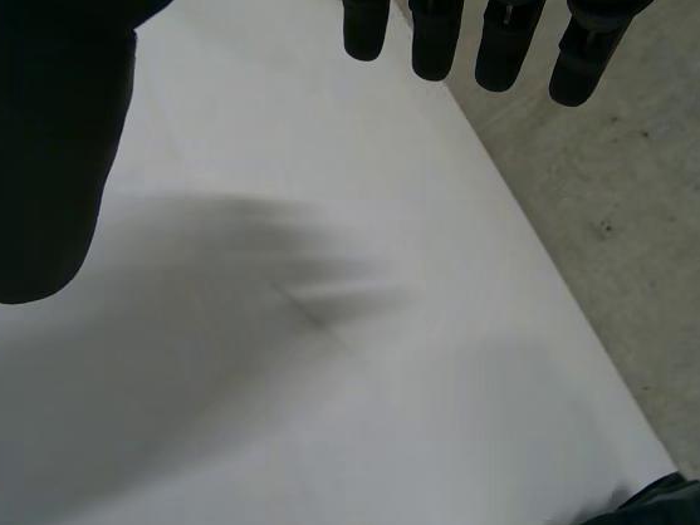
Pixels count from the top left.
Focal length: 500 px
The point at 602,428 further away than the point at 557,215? No
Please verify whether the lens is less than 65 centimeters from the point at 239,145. Yes
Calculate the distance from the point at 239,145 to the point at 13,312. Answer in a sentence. I get 14.9 centimeters.
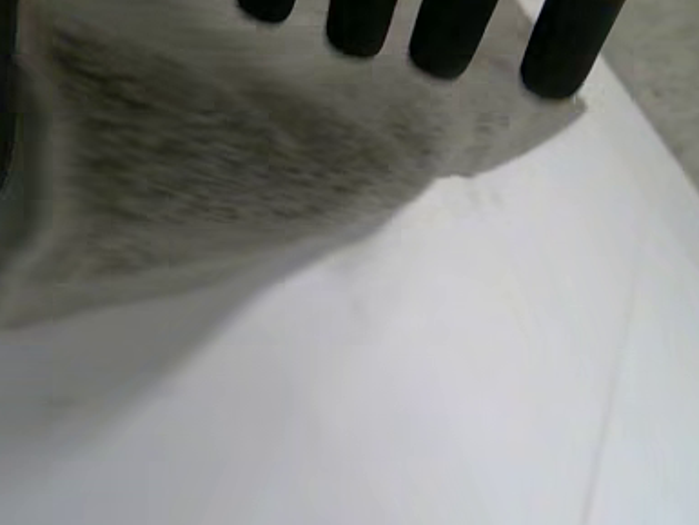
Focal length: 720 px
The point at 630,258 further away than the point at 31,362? Yes
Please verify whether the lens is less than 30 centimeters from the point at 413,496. Yes
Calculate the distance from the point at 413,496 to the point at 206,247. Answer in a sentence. I get 8.3 centimeters.
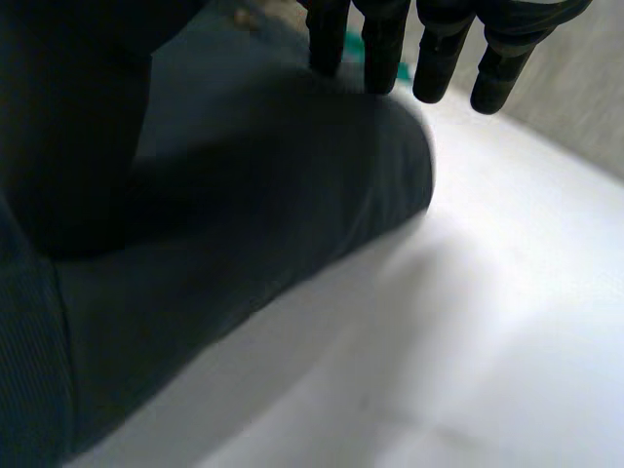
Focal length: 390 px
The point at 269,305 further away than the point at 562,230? No
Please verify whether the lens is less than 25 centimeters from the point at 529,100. No
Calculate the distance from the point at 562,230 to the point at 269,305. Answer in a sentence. I get 26.9 centimeters.
